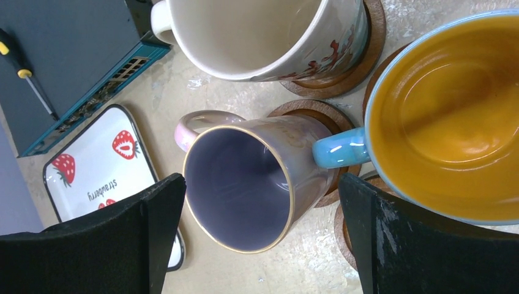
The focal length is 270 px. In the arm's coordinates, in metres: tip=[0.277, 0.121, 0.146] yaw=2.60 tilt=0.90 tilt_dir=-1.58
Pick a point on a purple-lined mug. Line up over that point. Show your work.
Purple-lined mug: pixel (256, 180)
Spot straight below the gripper: (336, 149)
Offset right in the picture: about -0.055 m
Offset up in the picture: about -0.026 m
Picture right, in the arm's axes = (cos(yaw), sin(yaw)) = (cos(2.60), sin(2.60)) = (-0.857, 0.516)
Picture up, in the arm's axes = (-sin(yaw), cos(yaw)) = (-0.516, -0.857)
Move = offset right * picture right + offset up * picture up = -0.055 * (-0.857, 0.516) + (-0.026) * (-0.516, -0.857) = (0.061, -0.006) m
Goal = tip + move = (0.277, 0.121) + (0.061, -0.006) = (0.338, 0.115) m
Length of the move = sqrt(0.061^2 + (-0.006)^2) = 0.061 m
Lined up to begin with (within 0.02 m)? 0.061 >= 0.02, so no
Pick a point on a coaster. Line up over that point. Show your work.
Coaster: pixel (325, 88)
Spot straight below the gripper: (336, 149)
Offset right in the picture: about -0.009 m
Offset up in the picture: about 0.058 m
Picture right, in the arm's axes = (cos(yaw), sin(yaw)) = (cos(2.60), sin(2.60)) = (-0.857, 0.516)
Picture up, in the arm's axes = (-sin(yaw), cos(yaw)) = (-0.516, -0.857)
Move = offset right * picture right + offset up * picture up = -0.009 * (-0.857, 0.516) + 0.058 * (-0.516, -0.857) = (-0.022, -0.054) m
Goal = tip + move = (0.277, 0.121) + (-0.022, -0.054) = (0.255, 0.067) m
Length of the move = sqrt((-0.022)^2 + (-0.054)^2) = 0.058 m
Lined up to begin with (within 0.02 m)? 0.058 >= 0.02, so no
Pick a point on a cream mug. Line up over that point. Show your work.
Cream mug: pixel (249, 40)
Spot straight below the gripper: (336, 149)
Offset right in the picture: about -0.041 m
Offset up in the picture: about 0.089 m
Picture right, in the arm's axes = (cos(yaw), sin(yaw)) = (cos(2.60), sin(2.60)) = (-0.857, 0.516)
Picture up, in the arm's axes = (-sin(yaw), cos(yaw)) = (-0.516, -0.857)
Move = offset right * picture right + offset up * picture up = -0.041 * (-0.857, 0.516) + 0.089 * (-0.516, -0.857) = (-0.011, -0.097) m
Goal = tip + move = (0.277, 0.121) + (-0.011, -0.097) = (0.266, 0.024) m
Length of the move = sqrt((-0.011)^2 + (-0.097)^2) = 0.098 m
Lined up to begin with (within 0.02 m)? 0.098 >= 0.02, so no
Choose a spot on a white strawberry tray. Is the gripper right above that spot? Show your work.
White strawberry tray: pixel (100, 171)
Spot straight below the gripper: (336, 149)
Offset right in the picture: about -0.412 m
Offset up in the picture: about -0.069 m
Picture right, in the arm's axes = (cos(yaw), sin(yaw)) = (cos(2.60), sin(2.60)) = (-0.857, 0.516)
Picture up, in the arm's axes = (-sin(yaw), cos(yaw)) = (-0.516, -0.857)
Move = offset right * picture right + offset up * picture up = -0.412 * (-0.857, 0.516) + (-0.069) * (-0.516, -0.857) = (0.389, -0.153) m
Goal = tip + move = (0.277, 0.121) + (0.389, -0.153) = (0.666, -0.032) m
Length of the move = sqrt(0.389^2 + (-0.153)^2) = 0.418 m
Lined up (within 0.02 m)? 0.418 >= 0.02, so no
